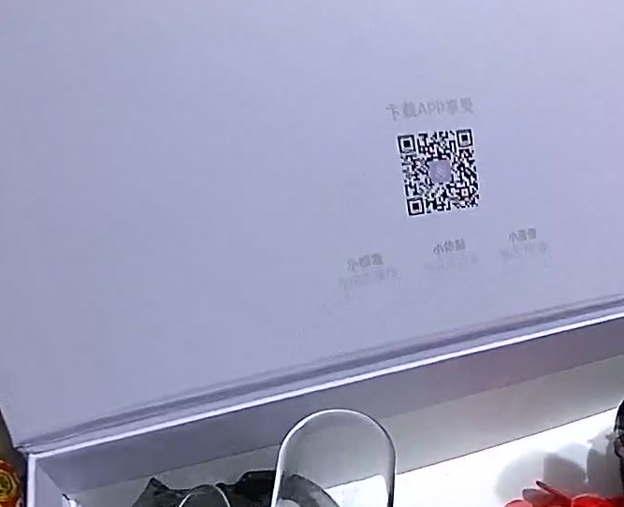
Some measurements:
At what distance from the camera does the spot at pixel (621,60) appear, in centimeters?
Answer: approx. 13.6 centimeters
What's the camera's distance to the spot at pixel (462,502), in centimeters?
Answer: approx. 16.2 centimeters
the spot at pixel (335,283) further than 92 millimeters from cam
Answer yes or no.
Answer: yes
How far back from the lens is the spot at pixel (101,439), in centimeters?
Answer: approx. 12.4 centimeters
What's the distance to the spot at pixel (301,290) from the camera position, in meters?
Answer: approx. 0.129 meters
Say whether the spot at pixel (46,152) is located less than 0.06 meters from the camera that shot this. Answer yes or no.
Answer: no
